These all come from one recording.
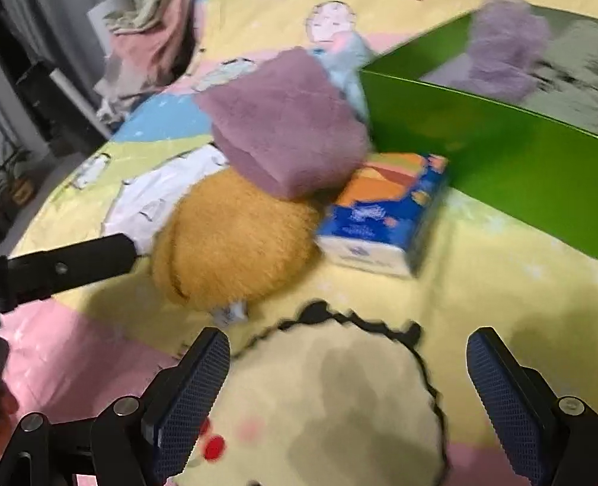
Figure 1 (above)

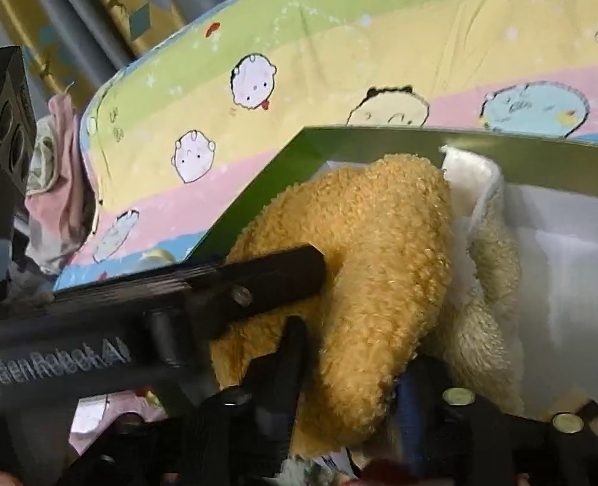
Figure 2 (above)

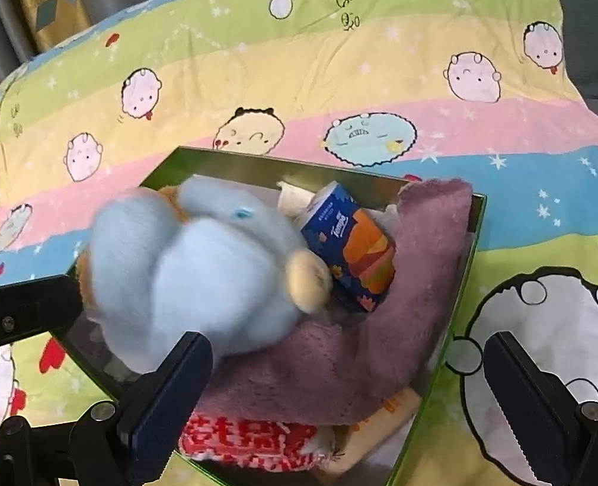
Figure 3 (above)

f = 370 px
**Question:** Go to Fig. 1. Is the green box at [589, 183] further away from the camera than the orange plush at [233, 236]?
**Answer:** No

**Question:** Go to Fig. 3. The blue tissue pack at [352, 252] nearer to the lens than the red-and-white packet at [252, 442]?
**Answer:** No

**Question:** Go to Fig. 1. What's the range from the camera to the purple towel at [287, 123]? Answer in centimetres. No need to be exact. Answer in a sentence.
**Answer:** It's 22 cm away.

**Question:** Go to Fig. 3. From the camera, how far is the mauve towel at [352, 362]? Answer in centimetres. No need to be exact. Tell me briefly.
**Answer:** Somewhere near 17 cm.

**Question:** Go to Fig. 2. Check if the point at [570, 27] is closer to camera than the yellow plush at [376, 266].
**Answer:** No

